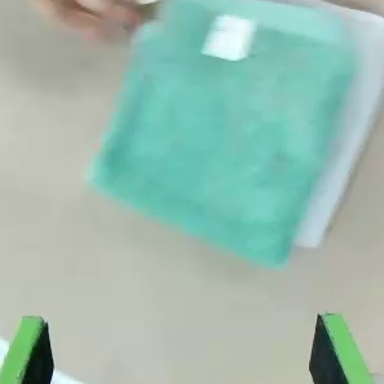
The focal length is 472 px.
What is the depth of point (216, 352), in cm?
42.4
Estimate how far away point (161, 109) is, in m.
0.35
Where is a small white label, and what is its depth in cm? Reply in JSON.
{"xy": [226, 36], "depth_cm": 33.1}
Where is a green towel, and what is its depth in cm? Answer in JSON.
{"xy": [235, 116], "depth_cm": 33.2}
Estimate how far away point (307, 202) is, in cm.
32.1
